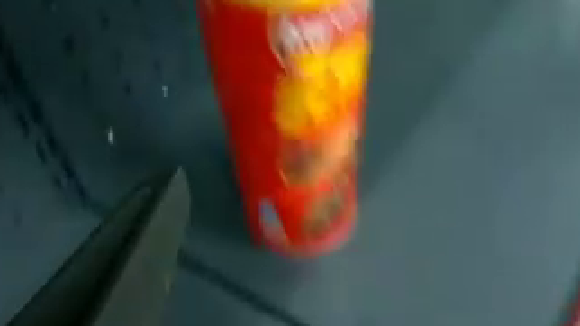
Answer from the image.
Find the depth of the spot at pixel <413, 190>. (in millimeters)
373 millimeters

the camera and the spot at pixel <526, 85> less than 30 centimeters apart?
No

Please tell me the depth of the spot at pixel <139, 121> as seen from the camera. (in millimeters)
415 millimeters

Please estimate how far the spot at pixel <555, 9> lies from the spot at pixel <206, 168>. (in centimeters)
31.8 centimeters

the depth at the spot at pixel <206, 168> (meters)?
0.395 meters

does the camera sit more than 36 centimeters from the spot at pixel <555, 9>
Yes

